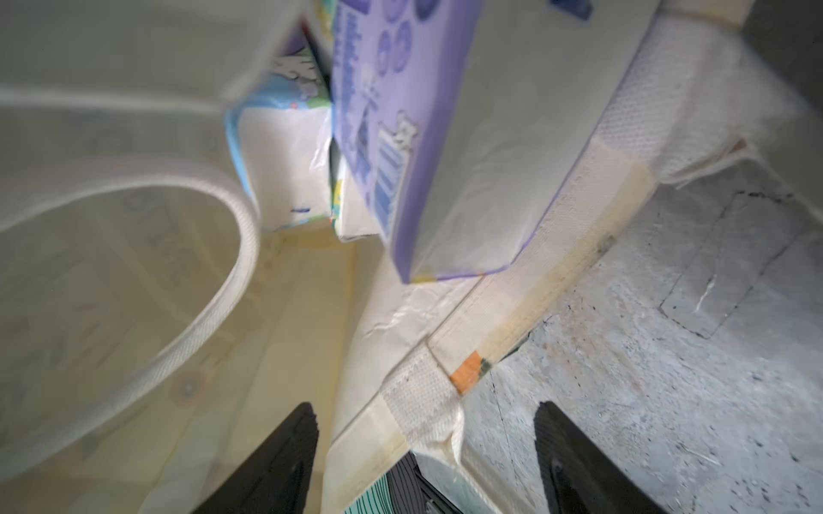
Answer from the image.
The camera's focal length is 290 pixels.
Q1. What vertical correction in the tool frame aligns the tool tip with the purple pack near 444,133? I need it in inches.
A1. Move 3.2 inches up.

Q2. Give the horizontal offset in the image from the fingertips to the purple pack near 444,133. I need it in inches.
A2. For the purple pack near 444,133: 0.2 inches right.

Q3. How far should I advance the hand so its fingertips are level with the purple pack near 444,133? I need it in inches.
A3. Roughly 0.7 inches.

